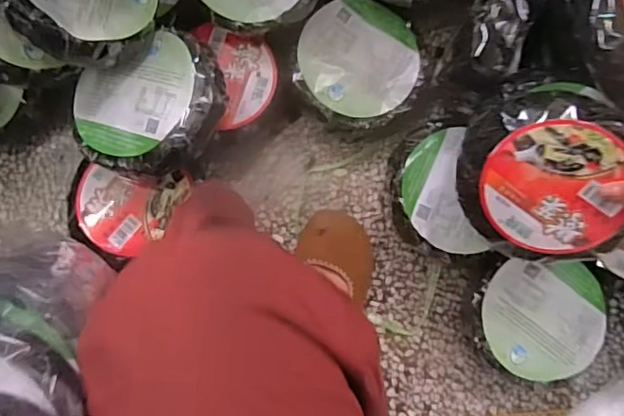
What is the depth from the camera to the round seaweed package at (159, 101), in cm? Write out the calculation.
Edge pixels: (72, 101), (226, 101)
True size parallel to the image plane ≈ 16.9 cm
Apparent size = 226 − 72 = 154 px
Focal length ≈ 550 px
Depth = focal length × true size / apparent size = 550 × 16.9 / 154 = 60.4 cm
